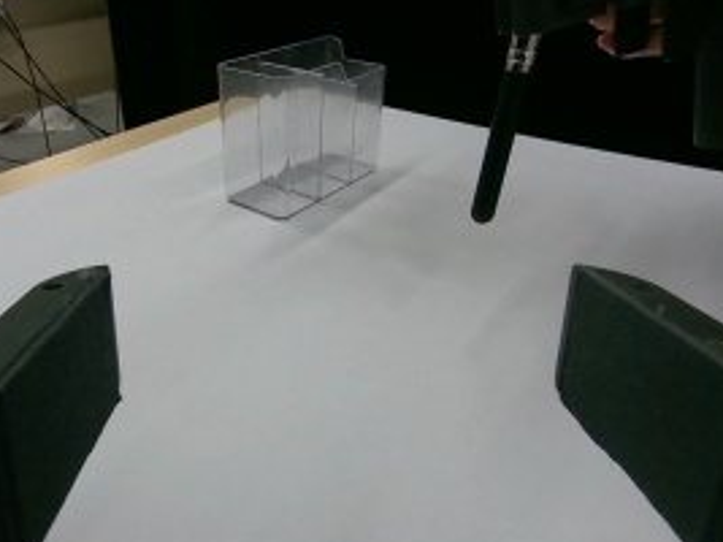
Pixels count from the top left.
Q: Check: the dark handle located at (499, 136) nearer than 5 inches to camera?
A: No
B: Yes
A: A
Q: how far away is point (564, 245) from the camera in this shot
A: 16 inches
B: 8 inches
A: A
Q: At what distance from the camera does point (106, 109) appear?
A: 70 inches
B: 258 inches
C: 494 inches
D: 135 inches
A: A
Q: depth from camera for point (50, 120)
A: 43 inches
B: 27 inches
C: 67 inches
A: C
Q: What's the camera depth reading for point (312, 386)?
A: 18 inches
B: 4 inches
C: 11 inches
D: 7 inches
A: C
